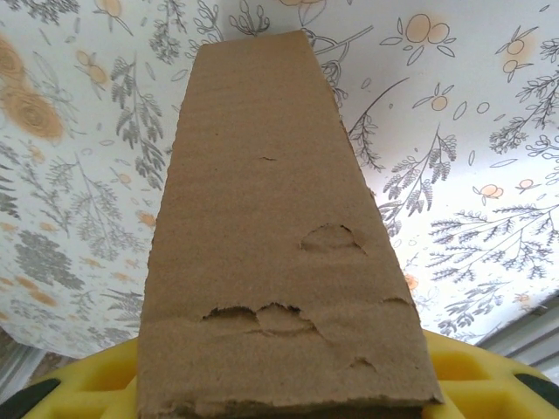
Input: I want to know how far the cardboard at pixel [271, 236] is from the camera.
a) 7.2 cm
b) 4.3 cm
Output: a
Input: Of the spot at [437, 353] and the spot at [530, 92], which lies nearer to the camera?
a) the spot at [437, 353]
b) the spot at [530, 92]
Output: a
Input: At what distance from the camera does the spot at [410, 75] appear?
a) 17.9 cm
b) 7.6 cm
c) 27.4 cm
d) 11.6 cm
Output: a
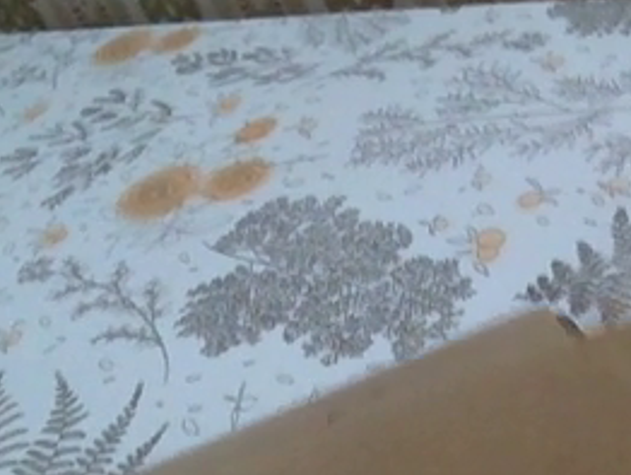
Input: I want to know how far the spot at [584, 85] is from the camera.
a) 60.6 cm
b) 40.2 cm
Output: b
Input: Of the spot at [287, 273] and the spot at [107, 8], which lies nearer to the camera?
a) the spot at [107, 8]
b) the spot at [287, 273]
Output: b
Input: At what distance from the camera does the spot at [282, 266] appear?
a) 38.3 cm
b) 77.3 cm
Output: a
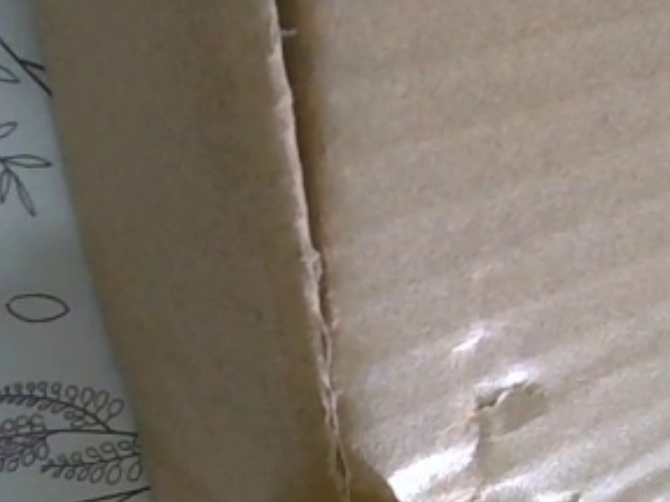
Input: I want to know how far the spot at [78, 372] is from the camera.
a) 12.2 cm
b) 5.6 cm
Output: a
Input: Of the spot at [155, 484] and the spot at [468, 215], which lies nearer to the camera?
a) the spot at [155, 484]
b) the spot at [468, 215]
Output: b
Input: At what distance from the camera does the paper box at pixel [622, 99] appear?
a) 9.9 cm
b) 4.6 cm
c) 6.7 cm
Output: a
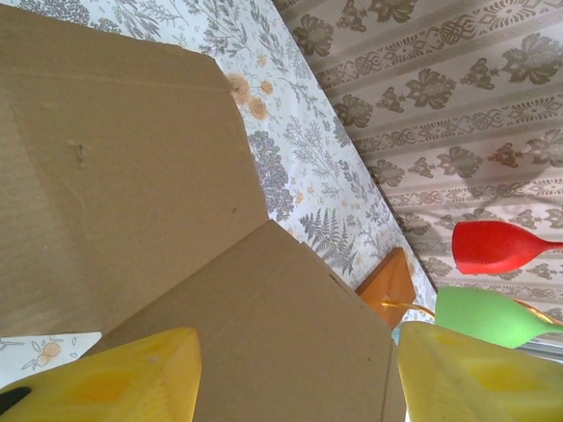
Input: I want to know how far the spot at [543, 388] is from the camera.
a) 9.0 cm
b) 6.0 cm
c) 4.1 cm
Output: b
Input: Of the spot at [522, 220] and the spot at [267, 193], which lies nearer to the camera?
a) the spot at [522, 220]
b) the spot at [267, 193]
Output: b
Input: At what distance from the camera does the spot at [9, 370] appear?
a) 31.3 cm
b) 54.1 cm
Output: a
